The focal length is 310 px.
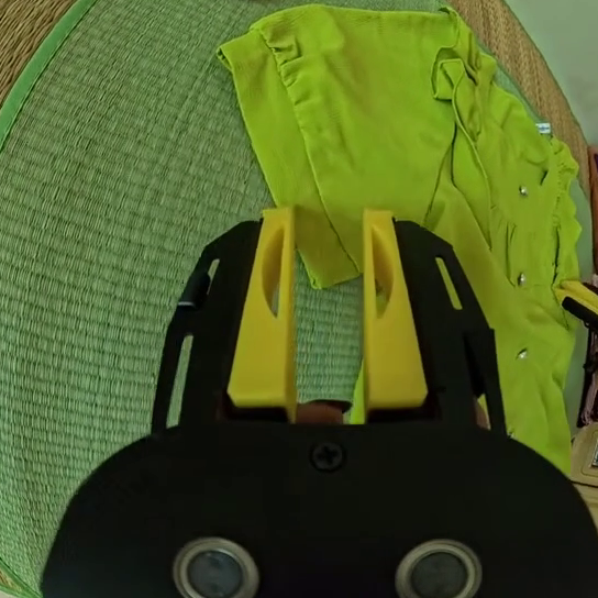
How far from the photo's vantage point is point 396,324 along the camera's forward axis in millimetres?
80

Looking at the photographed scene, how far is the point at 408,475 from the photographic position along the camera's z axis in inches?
2.00

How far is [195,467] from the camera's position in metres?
0.055

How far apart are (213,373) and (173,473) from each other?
27 millimetres

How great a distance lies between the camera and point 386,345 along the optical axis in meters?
0.077

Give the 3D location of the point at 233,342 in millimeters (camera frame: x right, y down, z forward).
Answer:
(-17, 12, 81)

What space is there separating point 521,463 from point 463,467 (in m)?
0.013

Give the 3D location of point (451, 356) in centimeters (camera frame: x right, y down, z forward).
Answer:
(3.8, 1.6, 7.2)

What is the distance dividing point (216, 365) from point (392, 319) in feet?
0.155

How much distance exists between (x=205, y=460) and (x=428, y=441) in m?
0.042

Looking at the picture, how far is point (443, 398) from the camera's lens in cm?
6.6

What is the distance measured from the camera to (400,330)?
7.9 cm

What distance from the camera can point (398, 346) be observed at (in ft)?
0.249

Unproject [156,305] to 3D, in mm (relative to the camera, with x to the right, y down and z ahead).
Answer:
(-63, 5, 132)

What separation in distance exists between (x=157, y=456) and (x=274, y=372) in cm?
3.3

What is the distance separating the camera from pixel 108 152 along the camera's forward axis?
11.4 cm

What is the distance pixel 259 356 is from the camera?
0.078 m
